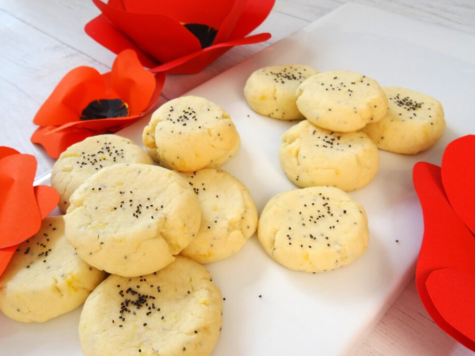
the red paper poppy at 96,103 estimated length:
3.0 inches.
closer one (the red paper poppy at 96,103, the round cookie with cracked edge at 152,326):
The round cookie with cracked edge.
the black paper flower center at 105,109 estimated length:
1.0 inches.
